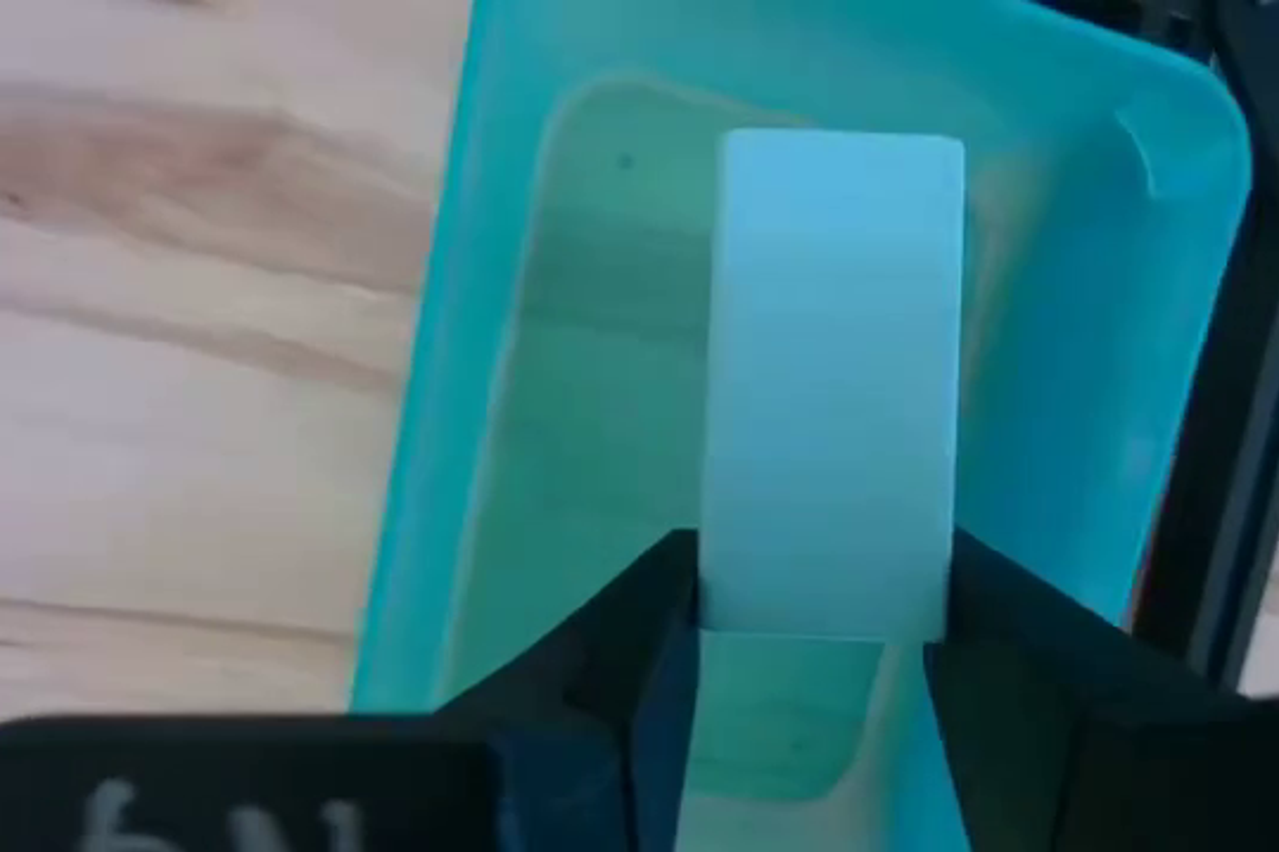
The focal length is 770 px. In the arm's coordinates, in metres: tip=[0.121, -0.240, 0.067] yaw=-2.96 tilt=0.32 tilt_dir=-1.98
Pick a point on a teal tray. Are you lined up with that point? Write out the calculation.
Teal tray: at (490, 404)
Spot straight below the gripper: (796, 564)
Error right in the image ≈ -0.051 m
Error up in the image ≈ 0.018 m
Image right, in the arm's axes = (cos(yaw), sin(yaw)) = (cos(-2.96), sin(-2.96)) = (-0.984, -0.181)
Image up, in the arm's axes = (-sin(yaw), cos(yaw)) = (0.181, -0.984)
Move = error right × image right + error up × image up = -0.051 × (-0.984, -0.181) + 0.018 × (0.181, -0.984) = (0.053, -0.008) m
Goal = tip + move = (0.121, -0.240) + (0.053, -0.008) = (0.174, -0.248) m
Distance to move = √(0.053² + (-0.008)²) = 0.054 m
Lined up (within 0.02 m)? 0.054 ≥ 0.02, so no
